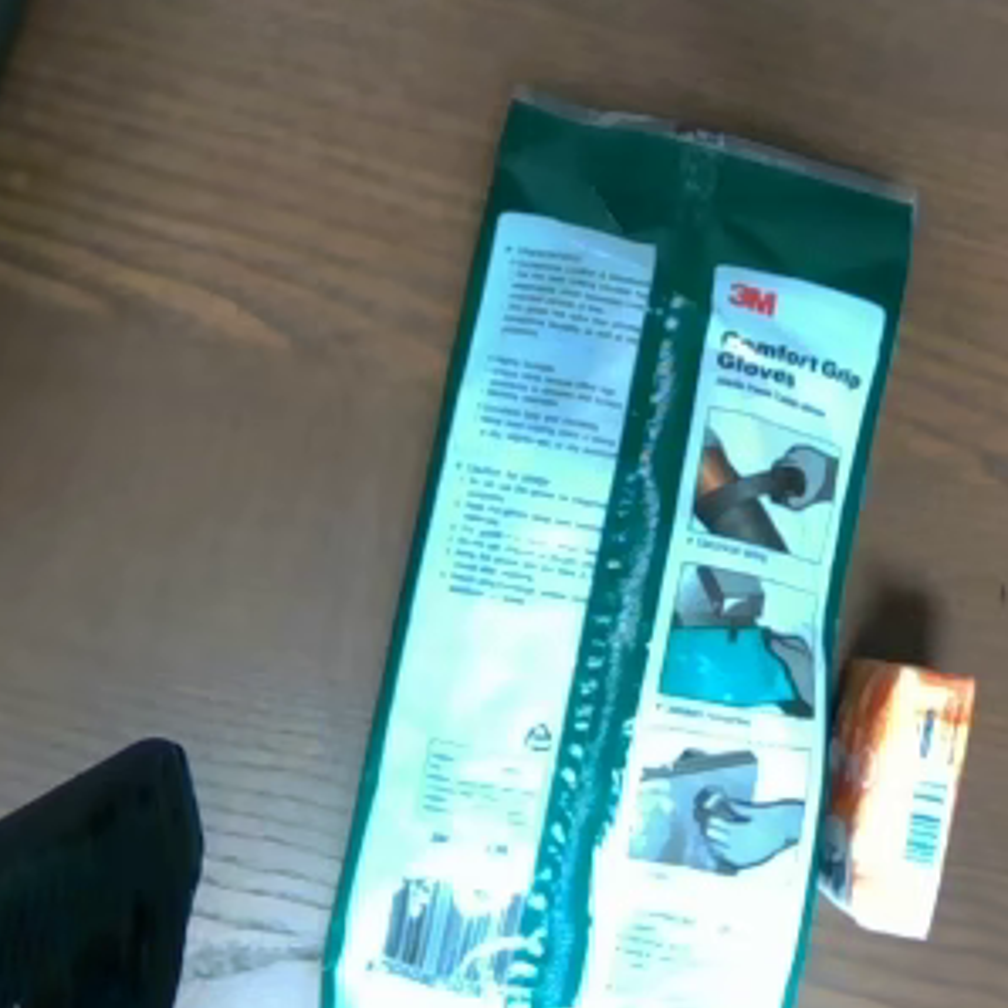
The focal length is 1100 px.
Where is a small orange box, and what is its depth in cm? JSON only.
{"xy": [894, 799], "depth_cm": 31.7}
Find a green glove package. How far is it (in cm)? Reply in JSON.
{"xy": [644, 586], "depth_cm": 32.0}
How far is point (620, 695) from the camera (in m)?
0.315
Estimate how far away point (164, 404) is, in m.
0.357
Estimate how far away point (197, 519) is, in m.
0.353
